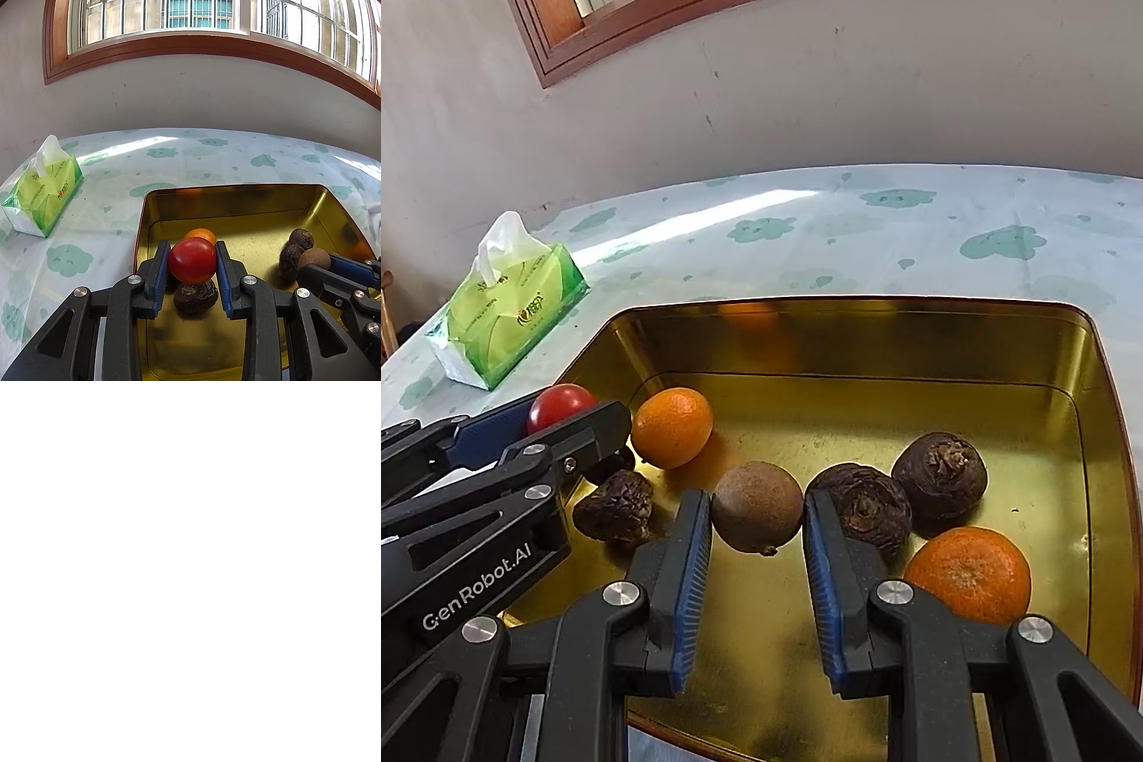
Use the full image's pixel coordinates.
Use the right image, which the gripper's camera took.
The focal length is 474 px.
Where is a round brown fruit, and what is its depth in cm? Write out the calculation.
Location: (757, 506)
Edge pixels: (750, 553), (763, 461)
Size in pixels = sqrt((763 - 750)^2 + (553 - 461)^2) = 93 px
Actual size ≈ 2.3 cm
Distance from the camera = focal length * actual size / size in pixels = 474 * 2.3 / 93 = 11.7 cm
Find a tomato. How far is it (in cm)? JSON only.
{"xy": [559, 404], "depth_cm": 16.0}
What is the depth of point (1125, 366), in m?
0.185
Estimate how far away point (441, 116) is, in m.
0.869
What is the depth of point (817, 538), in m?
0.097
